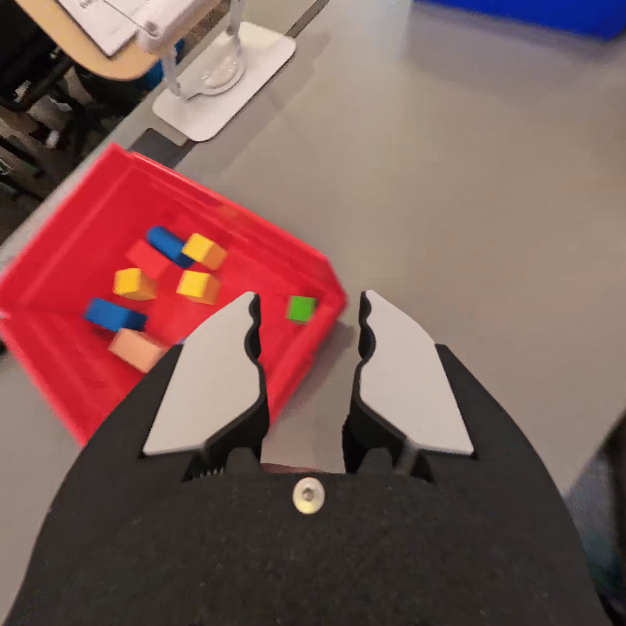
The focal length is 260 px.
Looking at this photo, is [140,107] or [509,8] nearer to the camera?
[509,8]

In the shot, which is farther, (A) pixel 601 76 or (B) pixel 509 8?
(B) pixel 509 8

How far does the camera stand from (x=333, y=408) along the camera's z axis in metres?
0.258

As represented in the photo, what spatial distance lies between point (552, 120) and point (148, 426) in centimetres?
44.4

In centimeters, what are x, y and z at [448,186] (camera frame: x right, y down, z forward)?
(15.2, -14.2, 29.4)

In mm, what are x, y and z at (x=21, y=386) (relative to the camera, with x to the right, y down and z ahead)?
(-394, 100, 356)

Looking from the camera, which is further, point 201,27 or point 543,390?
point 201,27

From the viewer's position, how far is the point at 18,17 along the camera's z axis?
38.11 inches

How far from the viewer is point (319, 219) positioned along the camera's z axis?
32.0 cm

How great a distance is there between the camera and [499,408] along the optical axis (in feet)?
0.227

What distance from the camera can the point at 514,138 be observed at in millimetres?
291

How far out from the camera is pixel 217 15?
1.707 meters

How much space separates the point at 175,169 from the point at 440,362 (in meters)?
0.469

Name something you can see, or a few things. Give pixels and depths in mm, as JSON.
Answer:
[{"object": "green cube", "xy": [301, 307], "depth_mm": 261}, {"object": "red bin", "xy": [84, 237], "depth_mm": 298}]

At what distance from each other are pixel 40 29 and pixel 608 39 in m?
1.758

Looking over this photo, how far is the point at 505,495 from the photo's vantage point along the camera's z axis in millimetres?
52

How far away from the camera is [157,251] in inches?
12.92

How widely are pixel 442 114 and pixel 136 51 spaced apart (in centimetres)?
35.0
